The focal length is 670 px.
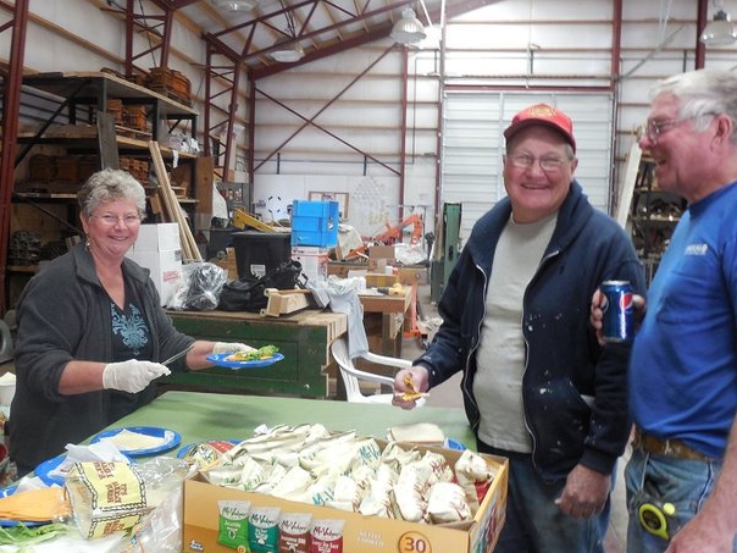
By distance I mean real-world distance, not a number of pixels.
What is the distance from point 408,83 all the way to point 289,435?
13.4m

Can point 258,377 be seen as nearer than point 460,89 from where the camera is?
Yes

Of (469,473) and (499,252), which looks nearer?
(469,473)

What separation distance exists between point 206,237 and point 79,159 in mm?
2190

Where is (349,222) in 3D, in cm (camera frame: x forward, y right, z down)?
(1422, -41, -115)

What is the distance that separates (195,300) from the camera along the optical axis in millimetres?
3716

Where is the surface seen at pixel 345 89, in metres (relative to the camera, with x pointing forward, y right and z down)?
(14.32, -0.49, -4.02)

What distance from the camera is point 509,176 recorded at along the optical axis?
1.83 metres

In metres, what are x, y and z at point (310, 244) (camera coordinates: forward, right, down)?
(4.79, -0.42, -0.23)

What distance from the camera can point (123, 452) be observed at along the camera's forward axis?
1688mm

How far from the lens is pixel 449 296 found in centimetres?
211

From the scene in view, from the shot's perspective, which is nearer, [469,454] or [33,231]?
[469,454]

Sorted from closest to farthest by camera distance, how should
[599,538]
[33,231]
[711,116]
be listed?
[711,116] < [599,538] < [33,231]

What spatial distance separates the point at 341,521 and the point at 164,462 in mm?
643

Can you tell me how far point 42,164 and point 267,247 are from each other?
12.4ft

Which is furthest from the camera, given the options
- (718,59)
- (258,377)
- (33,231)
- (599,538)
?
(718,59)

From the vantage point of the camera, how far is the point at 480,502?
4.25ft

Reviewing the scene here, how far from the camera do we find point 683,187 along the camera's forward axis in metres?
1.47

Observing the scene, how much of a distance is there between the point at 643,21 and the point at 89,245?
1400cm

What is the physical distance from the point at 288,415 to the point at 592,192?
42.1ft

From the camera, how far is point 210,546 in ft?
4.12

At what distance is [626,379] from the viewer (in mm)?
1621

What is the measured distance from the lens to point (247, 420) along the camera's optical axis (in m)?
2.07
